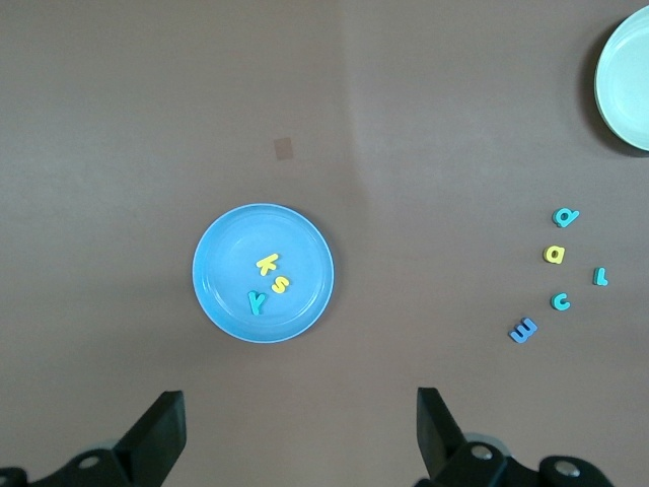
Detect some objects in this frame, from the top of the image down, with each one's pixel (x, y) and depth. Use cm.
1. blue plate: [622, 74]; 53.7 cm
2. blue letter: [564, 217]; 56.7 cm
3. yellow letter: [553, 254]; 56.9 cm
4. yellow letter: [266, 264]; 56.4 cm
5. blue plate: [263, 273]; 56.7 cm
6. blue letter: [599, 279]; 57.2 cm
7. yellow letter: [281, 283]; 56.6 cm
8. blue letter: [256, 301]; 56.9 cm
9. blue letter: [559, 301]; 57.6 cm
10. blue letter: [527, 327]; 57.9 cm

